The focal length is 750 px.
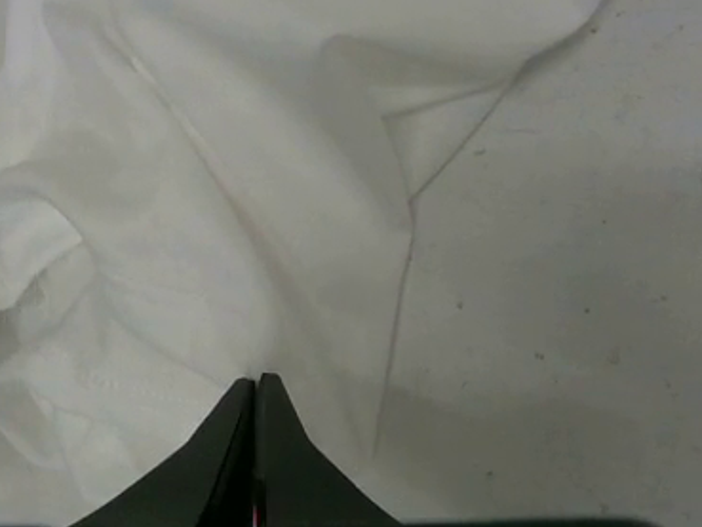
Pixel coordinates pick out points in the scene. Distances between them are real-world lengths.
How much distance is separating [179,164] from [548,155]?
0.315 ft

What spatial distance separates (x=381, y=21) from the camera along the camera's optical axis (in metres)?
0.159

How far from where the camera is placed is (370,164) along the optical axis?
0.164 m

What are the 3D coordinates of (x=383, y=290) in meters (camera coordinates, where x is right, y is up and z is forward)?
(0.007, -0.006, 0.165)

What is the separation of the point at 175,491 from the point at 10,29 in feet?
0.691

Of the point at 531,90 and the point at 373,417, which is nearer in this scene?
the point at 531,90

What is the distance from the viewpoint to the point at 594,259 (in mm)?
139

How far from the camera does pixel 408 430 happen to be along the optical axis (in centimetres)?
16.4

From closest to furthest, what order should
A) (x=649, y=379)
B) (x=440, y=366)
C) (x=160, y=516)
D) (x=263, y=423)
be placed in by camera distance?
(x=160, y=516), (x=263, y=423), (x=649, y=379), (x=440, y=366)

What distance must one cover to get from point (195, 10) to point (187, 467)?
0.126 metres

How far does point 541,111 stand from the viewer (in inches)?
5.70

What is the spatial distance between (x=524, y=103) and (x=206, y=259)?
0.085 meters

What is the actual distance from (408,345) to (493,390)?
0.070 feet

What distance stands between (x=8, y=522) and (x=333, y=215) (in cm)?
19.8

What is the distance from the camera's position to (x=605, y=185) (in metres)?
0.138

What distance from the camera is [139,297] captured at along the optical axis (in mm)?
197

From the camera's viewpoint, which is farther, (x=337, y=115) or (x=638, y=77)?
(x=337, y=115)

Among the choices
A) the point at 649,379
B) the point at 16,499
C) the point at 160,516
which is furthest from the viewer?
the point at 16,499

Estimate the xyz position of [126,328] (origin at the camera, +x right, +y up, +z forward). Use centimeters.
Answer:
(-6.3, -1.8, 20.4)

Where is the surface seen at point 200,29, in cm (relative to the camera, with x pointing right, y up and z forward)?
(-3.7, 5.7, 18.3)

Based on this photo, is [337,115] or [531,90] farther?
[337,115]

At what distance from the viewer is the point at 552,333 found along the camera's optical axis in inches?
5.68

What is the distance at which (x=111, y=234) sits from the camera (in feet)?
0.664
